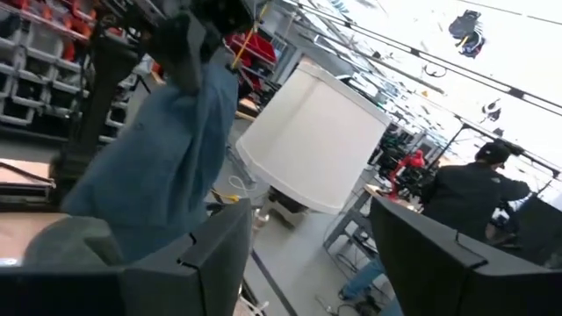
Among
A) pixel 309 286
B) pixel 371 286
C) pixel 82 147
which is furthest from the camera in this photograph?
pixel 371 286

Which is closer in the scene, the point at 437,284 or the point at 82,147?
the point at 437,284

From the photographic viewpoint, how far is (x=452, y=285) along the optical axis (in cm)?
6.2

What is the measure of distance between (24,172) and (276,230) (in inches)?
91.80

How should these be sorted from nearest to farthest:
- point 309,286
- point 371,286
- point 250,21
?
1. point 250,21
2. point 309,286
3. point 371,286

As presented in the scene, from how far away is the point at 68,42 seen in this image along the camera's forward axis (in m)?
1.83

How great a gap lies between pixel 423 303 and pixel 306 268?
264.2 centimetres

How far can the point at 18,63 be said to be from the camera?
171.6cm

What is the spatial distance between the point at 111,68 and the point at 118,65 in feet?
0.04

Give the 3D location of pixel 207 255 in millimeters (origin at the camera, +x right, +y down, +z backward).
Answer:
(-16, 21, -62)

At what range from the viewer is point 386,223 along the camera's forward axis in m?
0.09

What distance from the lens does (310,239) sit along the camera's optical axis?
305.2 centimetres

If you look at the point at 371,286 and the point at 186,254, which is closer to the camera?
the point at 186,254

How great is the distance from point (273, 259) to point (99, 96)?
207.6cm

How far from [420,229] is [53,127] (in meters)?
2.55

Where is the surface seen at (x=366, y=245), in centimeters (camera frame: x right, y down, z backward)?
(90.5, 90.9, -301.0)

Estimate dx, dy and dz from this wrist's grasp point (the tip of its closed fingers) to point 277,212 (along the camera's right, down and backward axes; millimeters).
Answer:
(-54, 561, -3010)

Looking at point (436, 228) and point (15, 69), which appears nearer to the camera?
point (436, 228)

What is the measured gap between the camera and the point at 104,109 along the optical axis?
23.46 inches

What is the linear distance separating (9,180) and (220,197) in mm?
2181

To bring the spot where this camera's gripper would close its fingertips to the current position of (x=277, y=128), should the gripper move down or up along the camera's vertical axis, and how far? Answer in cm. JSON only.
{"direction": "up", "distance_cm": 7.3}

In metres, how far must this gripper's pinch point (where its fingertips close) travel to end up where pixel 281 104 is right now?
0.41

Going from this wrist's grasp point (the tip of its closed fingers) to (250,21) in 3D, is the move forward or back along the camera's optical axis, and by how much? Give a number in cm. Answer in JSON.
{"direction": "forward", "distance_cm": 20.9}

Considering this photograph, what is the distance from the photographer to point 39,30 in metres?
1.73

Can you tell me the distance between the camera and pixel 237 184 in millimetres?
3245

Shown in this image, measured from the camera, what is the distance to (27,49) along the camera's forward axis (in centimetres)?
171.7

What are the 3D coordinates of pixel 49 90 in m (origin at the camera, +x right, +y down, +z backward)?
(-1.566, -0.468, -1.883)
